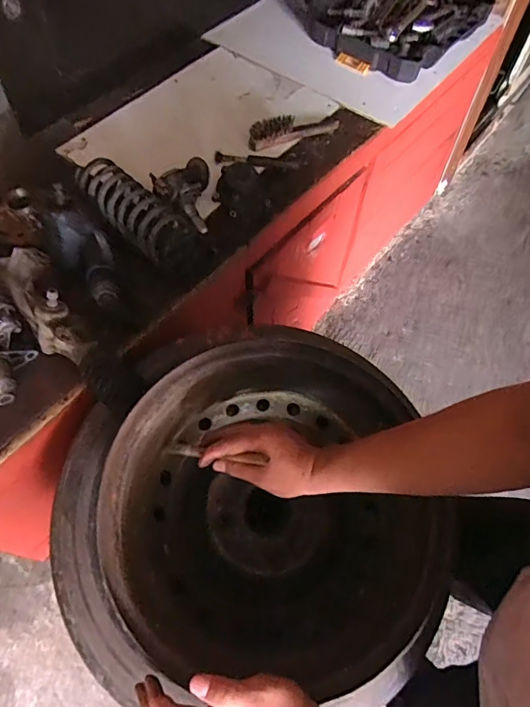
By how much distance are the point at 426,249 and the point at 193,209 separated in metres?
1.13

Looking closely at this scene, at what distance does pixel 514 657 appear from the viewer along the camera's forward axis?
0.39 meters

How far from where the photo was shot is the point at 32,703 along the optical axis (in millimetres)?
1131

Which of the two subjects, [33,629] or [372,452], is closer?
[372,452]

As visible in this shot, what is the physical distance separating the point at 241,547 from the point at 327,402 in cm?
21.9

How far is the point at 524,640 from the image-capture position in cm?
37.9

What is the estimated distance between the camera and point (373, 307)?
1586 mm

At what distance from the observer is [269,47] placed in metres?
1.17

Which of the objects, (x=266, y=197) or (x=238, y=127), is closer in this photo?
(x=266, y=197)

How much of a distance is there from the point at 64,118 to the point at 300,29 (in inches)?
25.50

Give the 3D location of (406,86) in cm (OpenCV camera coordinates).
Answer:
(34.7, -65.4, 114.1)

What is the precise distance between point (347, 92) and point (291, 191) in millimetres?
448

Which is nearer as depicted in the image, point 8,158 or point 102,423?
point 102,423

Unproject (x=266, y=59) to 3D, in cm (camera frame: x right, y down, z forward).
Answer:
(0.3, -72.5, 115.1)

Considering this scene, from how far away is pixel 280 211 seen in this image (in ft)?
3.02

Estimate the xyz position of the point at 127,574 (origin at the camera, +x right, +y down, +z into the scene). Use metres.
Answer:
(-0.143, 0.229, 0.484)

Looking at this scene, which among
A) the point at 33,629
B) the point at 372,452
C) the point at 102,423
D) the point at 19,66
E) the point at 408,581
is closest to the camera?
the point at 372,452

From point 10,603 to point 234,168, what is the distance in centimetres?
111.6

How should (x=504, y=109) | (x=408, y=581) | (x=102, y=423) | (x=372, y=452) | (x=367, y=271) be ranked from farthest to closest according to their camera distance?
1. (x=504, y=109)
2. (x=367, y=271)
3. (x=102, y=423)
4. (x=408, y=581)
5. (x=372, y=452)

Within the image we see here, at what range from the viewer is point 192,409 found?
61.1cm

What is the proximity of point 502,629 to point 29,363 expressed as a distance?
27.59 inches

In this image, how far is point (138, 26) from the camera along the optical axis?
107.1 cm

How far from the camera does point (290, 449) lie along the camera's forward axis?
0.51 m
